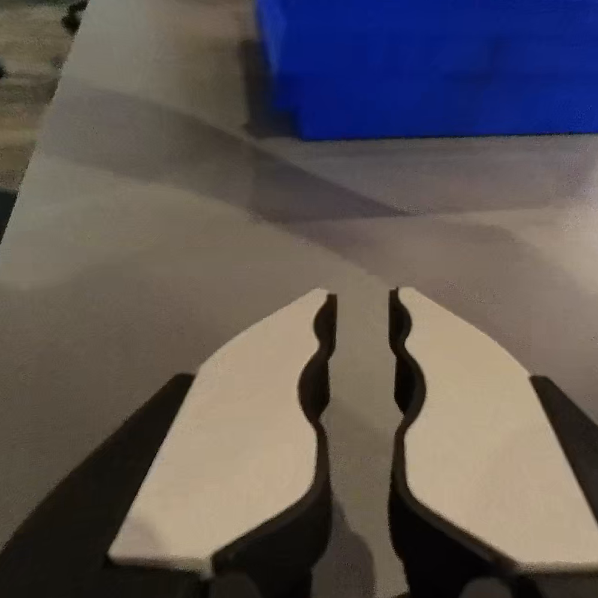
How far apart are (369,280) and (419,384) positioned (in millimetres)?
187

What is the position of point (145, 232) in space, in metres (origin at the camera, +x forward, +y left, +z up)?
(0.299, 0.085, 0.037)

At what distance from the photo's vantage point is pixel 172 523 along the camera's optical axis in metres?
0.068

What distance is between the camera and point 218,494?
0.072 metres

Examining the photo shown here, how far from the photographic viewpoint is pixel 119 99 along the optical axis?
1.318 feet

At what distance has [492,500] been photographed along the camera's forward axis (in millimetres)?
65

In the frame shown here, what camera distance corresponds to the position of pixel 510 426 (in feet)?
0.253

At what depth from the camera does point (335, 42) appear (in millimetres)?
309

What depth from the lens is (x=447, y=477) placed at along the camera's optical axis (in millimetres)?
70

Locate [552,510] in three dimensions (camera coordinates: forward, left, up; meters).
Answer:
(0.063, -0.036, -0.030)

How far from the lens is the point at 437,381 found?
3.52 inches

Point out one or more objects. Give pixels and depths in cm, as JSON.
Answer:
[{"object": "blue divided bin", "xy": [462, 54], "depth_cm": 31.9}]
